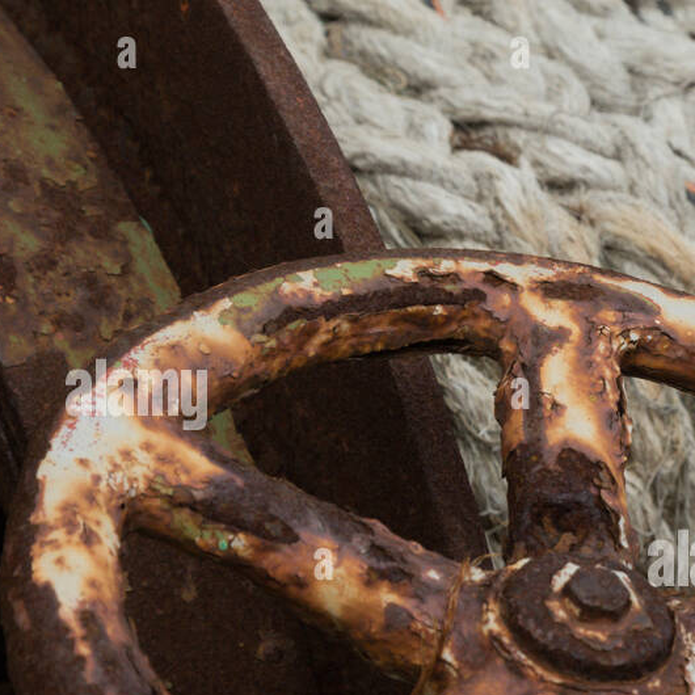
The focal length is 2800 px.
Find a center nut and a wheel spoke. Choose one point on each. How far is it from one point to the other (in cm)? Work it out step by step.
Center nut: pixel (588, 616), depth ≈ 84.0 cm
Wheel spoke: pixel (298, 550), depth ≈ 84.1 cm
Gap in the image plane ≈ 8.9 cm
Depth gap = 84.1 − 84.0 = 0.1 cm
Total distance = √(gap in the image plane² + depth gap²) = √(8.9² + 0.1²) = 8.9 cm
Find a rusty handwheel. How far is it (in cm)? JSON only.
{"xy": [564, 686], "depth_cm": 83.1}
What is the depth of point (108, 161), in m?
1.067
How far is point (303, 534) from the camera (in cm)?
84.3
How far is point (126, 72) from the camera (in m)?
1.054
